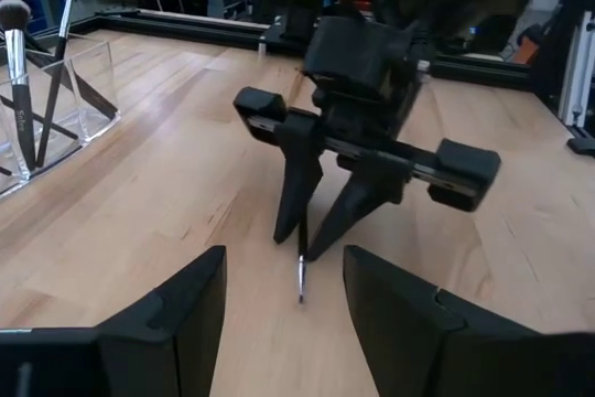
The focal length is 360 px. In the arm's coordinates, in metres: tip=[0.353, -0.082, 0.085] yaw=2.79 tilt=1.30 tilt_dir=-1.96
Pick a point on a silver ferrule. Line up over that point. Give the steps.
Silver ferrule: pixel (14, 42)
Going straight down, the gripper lands: below the picture
Gap right in the picture ≈ -0.204 m
Gap up in the picture ≈ 0.229 m
Picture right, in the arm's axes = (cos(yaw), sin(yaw)) = (cos(2.79), sin(2.79)) = (-0.939, 0.344)
Picture up, in the arm's axes = (-sin(yaw), cos(yaw)) = (-0.344, -0.939)
Move = gap right × picture right + gap up × picture up = -0.204 × (-0.939, 0.344) + 0.229 × (-0.344, -0.939) = (0.113, -0.285) m
Target = tip + move = (0.353, -0.082) + (0.113, -0.285) = (0.466, -0.367) m
Length of the move = √(0.113² + (-0.285)²) = 0.307 m
Lined up before the move (within 0.02 m)? 0.307 ≥ 0.02, so no
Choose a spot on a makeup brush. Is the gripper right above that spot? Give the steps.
Makeup brush: pixel (12, 18)
Going straight down, the gripper lands: below the picture
Gap right in the picture ≈ -0.207 m
Gap up in the picture ≈ 0.240 m
Picture right, in the arm's axes = (cos(yaw), sin(yaw)) = (cos(2.79), sin(2.79)) = (-0.939, 0.344)
Picture up, in the arm's axes = (-sin(yaw), cos(yaw)) = (-0.344, -0.939)
Move = gap right × picture right + gap up × picture up = -0.207 × (-0.939, 0.344) + 0.240 × (-0.344, -0.939) = (0.112, -0.297) m
Target = tip + move = (0.353, -0.082) + (0.112, -0.297) = (0.465, -0.379) m
Length of the move = √(0.112² + (-0.297)²) = 0.317 m
Lined up (within 0.02 m)? 0.317 ≥ 0.02, so no
